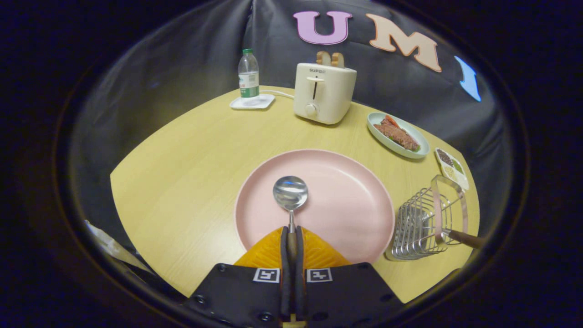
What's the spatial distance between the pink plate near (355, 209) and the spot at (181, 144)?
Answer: 42cm
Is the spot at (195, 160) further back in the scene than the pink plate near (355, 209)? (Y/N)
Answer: Y
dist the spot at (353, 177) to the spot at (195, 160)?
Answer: 31cm
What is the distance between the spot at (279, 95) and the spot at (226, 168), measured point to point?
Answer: 43cm
